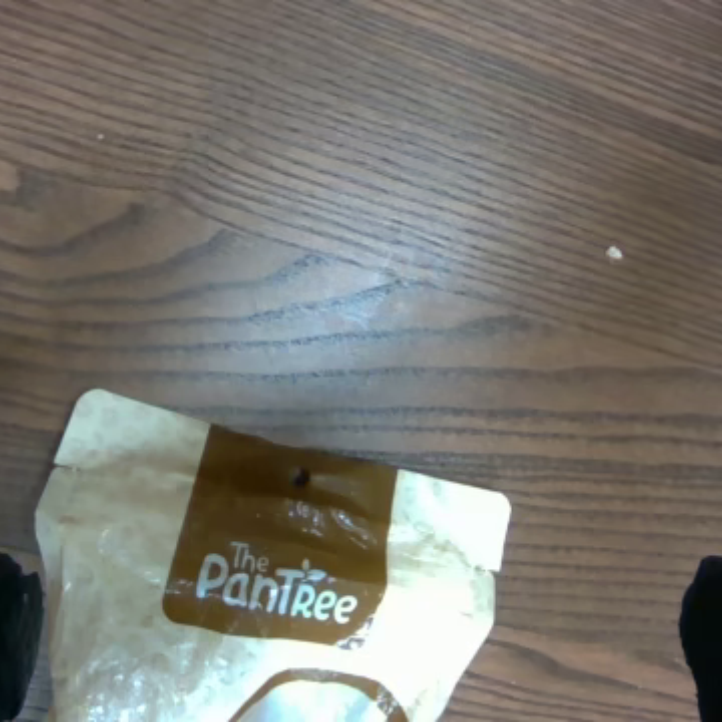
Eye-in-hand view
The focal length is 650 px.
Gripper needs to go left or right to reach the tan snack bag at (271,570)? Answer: Left.
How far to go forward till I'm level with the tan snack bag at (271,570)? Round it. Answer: Approximately 9 centimetres.
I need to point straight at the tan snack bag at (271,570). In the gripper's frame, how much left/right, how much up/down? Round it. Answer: 2 centimetres left and 8 centimetres down.
